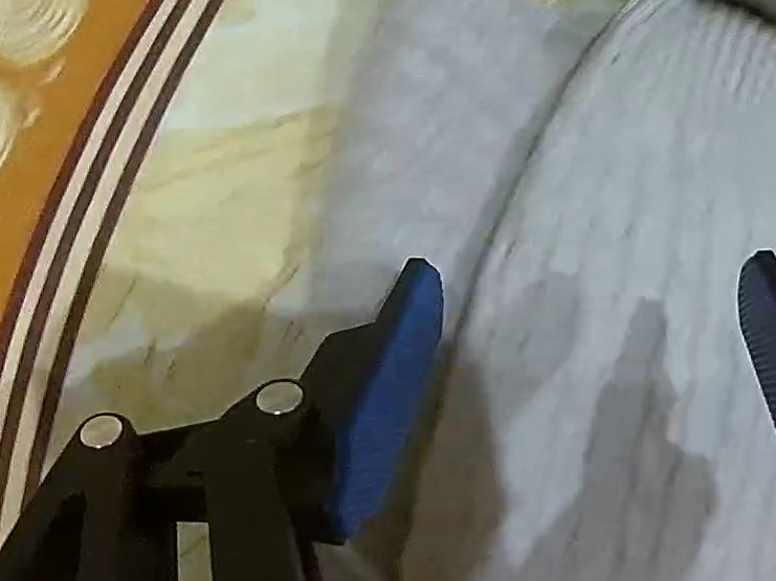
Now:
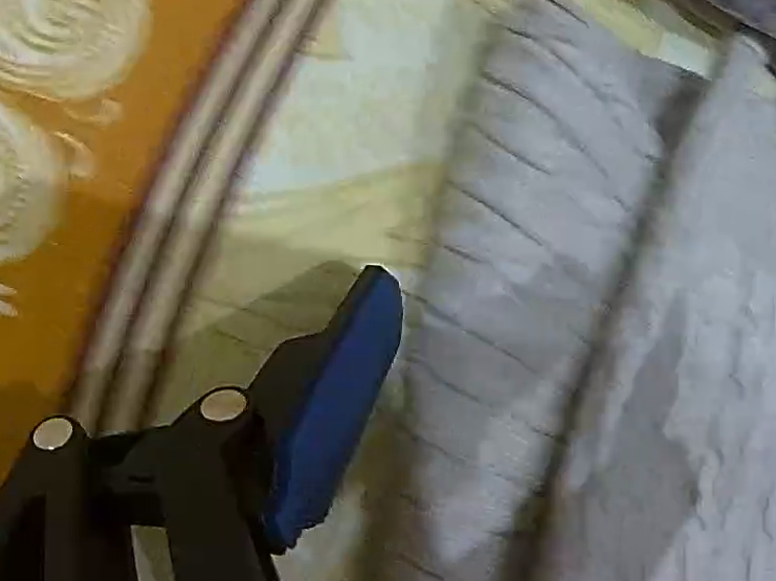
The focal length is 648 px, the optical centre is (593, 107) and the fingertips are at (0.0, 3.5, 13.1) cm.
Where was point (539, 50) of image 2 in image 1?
[428, 3]
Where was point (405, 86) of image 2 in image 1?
[311, 42]
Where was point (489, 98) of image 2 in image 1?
[386, 50]
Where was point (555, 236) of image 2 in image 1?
[447, 176]
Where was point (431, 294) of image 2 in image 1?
[335, 229]
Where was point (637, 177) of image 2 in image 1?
[528, 118]
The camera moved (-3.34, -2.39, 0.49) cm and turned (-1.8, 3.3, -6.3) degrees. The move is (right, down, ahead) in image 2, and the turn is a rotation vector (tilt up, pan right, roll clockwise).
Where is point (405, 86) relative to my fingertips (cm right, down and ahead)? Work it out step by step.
Same point in image 1: (311, 42)
Lens distortion: too large to triangulate
Estimated depth ≈ 13.7 cm
Right of the camera = (x - centre x) × depth / focal length = (405 - 593) × 13.7 / 648 = -4.0 cm
Down from the camera = (y - centre y) × depth / focal length = (86 - 107) × 13.7 / 648 = -0.4 cm
Offset = (right, down, depth) - fingertips = (-4.0, -0.4, 13.7) - (0.0, 3.5, 13.1) = (-4.0, -3.9, 0.6) cm
Is that point where the fingertips would close? no
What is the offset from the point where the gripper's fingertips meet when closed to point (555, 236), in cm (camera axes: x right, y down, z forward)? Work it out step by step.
Same point in image 1: (447, 176)
Lens distortion: small
Corrected for the turn = (447, 176) rotated by (1.8, -3.3, 6.3) degrees = (402, 138)
Parallax in x = 402 - 555 = -153 px
Pixels from centre = 402 - 593 = -191 px
Depth = (focal length × move right - pixels from centre × move ahead) / parallax = (648 × (-3.34) - (-191) × 0.49) / (-153) = (-2164.32 - (-93.59)) / (-153) = -2070.73 / (-153) = 13.5 cm
Right of the camera = (x - centre x) × depth / focal length = (555 - 593) × 13.5 / 648 = -0.8 cm
Down from the camera = (y - centre y) × depth / focal length = (236 - 107) × 13.5 / 648 = 2.7 cm
Offset = (right, down, depth) - fingertips = (-0.8, 2.7, 13.5) - (0.0, 3.5, 13.1) = (-0.8, -0.8, 0.4) cm
Is that point where the fingertips would close? maybe
